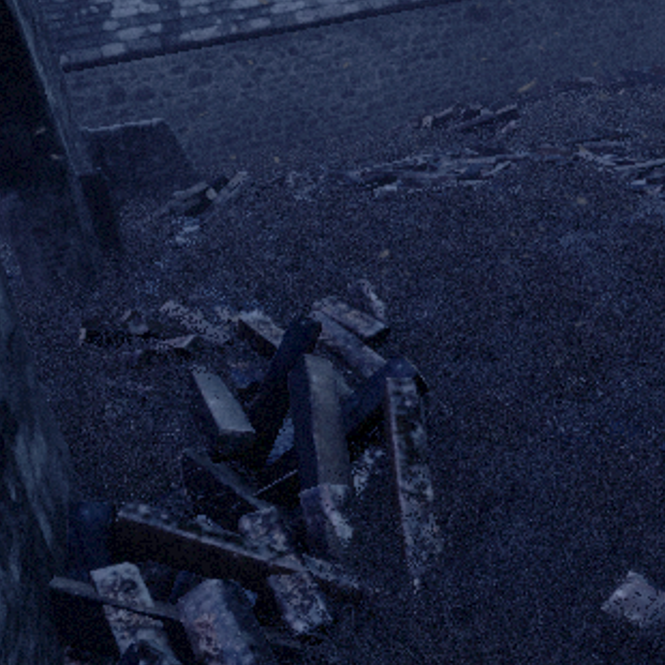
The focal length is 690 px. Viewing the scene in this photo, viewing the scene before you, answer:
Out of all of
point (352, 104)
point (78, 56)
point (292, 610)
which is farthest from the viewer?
point (352, 104)

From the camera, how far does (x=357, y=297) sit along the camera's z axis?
5.90 metres

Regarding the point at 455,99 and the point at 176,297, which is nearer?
the point at 176,297

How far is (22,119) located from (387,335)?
15.4 ft

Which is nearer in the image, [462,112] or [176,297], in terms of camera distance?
[176,297]

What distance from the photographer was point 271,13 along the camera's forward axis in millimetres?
14614

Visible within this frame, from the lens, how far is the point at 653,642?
2.69 m

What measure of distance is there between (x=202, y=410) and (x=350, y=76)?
1282 cm

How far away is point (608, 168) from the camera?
30.1 ft

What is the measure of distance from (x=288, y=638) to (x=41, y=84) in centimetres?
664

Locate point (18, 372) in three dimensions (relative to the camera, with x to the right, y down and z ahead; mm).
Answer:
(-1551, 199, 3271)

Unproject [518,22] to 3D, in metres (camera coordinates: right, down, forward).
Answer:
(4.26, -7.18, 16.65)

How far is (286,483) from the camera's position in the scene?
3.90 m

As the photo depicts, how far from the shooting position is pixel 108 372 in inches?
216

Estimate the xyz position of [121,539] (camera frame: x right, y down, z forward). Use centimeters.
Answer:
(-100, 98, 314)

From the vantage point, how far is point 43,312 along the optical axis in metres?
7.26

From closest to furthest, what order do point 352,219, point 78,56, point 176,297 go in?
point 176,297, point 352,219, point 78,56

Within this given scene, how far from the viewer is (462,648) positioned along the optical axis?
2409mm

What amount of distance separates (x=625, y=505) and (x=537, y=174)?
696cm

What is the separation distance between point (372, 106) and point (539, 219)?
879 centimetres

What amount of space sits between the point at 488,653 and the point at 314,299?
14.3ft

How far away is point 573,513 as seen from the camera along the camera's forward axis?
126 inches

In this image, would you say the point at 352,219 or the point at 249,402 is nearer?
the point at 249,402
